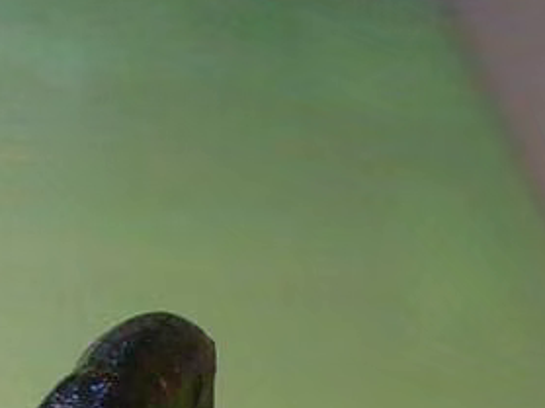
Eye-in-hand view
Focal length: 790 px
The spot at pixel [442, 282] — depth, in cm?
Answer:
Maybe 30.5 centimetres.
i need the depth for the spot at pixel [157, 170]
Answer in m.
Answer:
0.344 metres or so.
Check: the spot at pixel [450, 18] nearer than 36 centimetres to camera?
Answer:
nope
